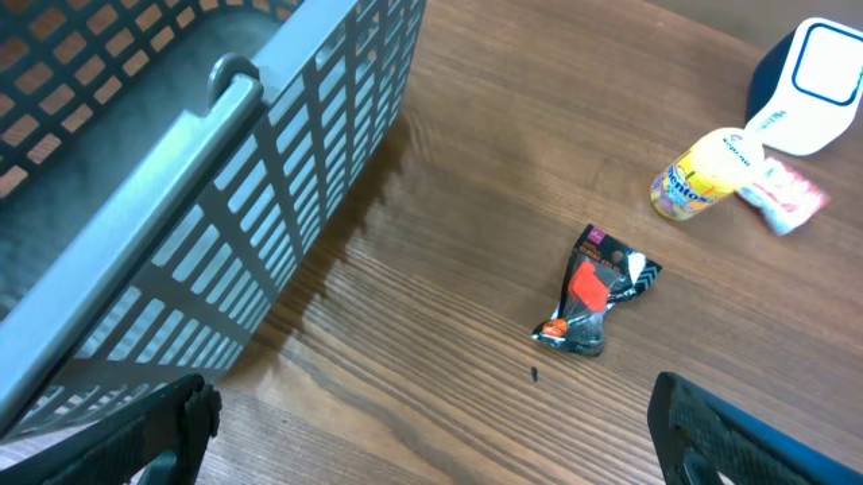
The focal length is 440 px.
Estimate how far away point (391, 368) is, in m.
0.38
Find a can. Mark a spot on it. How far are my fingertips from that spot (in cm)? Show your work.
Where the fingertips would meet: pixel (427, 397), depth ≈ 9.5 cm
Can: pixel (718, 167), depth ≈ 39.1 cm
Forward = object depth - fingertip depth = 39.1 - 9.5 = 29.6 cm
Right of the fingertips ≈ 25.9 cm
Down from the fingertips ≈ -10.2 cm
Total distance = √(forward² + right² + down²) = √(29.6² + 25.9² + (-10.2)²) = 40.6 cm
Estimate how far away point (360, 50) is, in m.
0.24
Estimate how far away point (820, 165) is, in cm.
52.4
